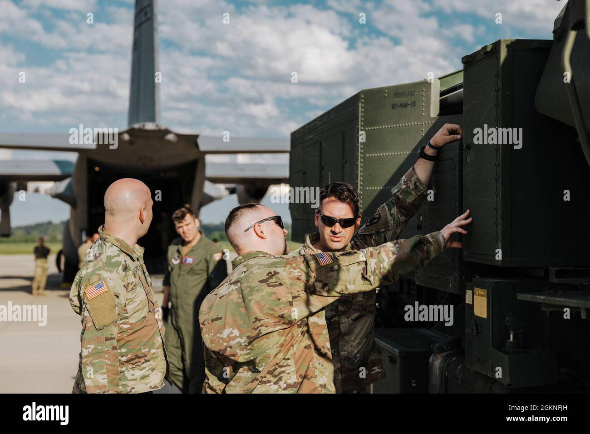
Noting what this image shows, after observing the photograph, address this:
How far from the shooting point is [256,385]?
234 cm

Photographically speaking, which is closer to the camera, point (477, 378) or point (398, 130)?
point (477, 378)

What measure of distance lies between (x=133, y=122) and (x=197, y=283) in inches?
413

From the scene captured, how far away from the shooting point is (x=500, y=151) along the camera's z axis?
9.93ft

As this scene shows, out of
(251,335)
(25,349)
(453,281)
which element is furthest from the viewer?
(25,349)

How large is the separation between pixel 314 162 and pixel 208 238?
1.73 meters

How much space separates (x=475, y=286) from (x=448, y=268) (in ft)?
1.39

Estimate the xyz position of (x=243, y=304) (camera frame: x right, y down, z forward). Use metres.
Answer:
(-0.22, 0.36, 2.33)

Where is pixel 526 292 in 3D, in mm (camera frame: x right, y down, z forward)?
(1262, 410, 3068)

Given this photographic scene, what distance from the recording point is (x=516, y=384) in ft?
9.50

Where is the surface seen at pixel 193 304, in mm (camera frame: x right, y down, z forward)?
(-970, 832, 5352)

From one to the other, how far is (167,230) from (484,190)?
1328 centimetres

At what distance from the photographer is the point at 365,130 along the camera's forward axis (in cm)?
515

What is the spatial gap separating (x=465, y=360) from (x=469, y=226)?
2.60 ft

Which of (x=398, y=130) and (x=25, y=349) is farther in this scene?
(x=25, y=349)

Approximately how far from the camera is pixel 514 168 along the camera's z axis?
9.91 ft

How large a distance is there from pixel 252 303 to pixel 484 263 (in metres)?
1.77

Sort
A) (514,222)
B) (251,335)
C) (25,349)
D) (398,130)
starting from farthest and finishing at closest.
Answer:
(25,349) > (398,130) > (514,222) > (251,335)

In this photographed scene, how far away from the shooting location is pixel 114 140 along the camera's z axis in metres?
12.4

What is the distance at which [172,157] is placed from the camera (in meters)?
13.5

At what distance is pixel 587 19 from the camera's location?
8.06 ft

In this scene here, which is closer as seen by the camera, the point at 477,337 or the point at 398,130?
the point at 477,337

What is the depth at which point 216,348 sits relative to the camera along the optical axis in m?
2.35
